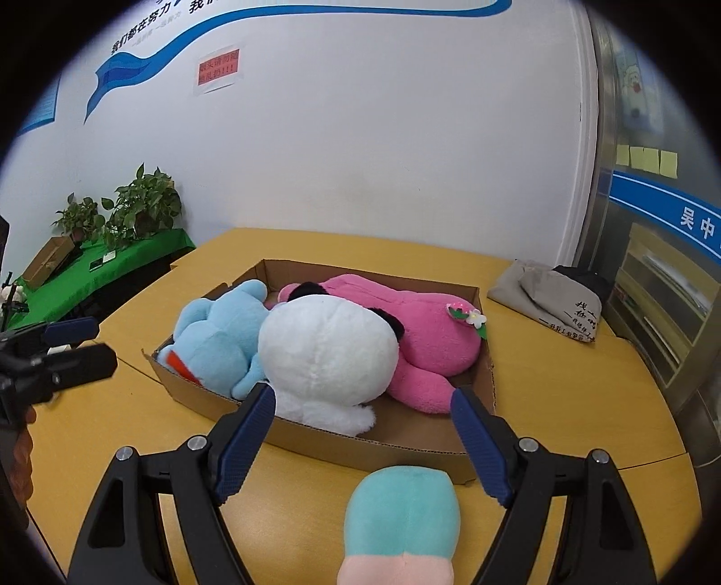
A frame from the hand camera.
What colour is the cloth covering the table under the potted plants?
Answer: Green
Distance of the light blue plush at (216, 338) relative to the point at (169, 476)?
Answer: 28.8 centimeters.
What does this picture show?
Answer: A wrist-camera view of a gripper's dark jaws in front of a cardboard box of plush toys on a wooden-topped table, with plants and a white wall behind.
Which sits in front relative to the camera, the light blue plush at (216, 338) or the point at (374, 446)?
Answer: The point at (374, 446).
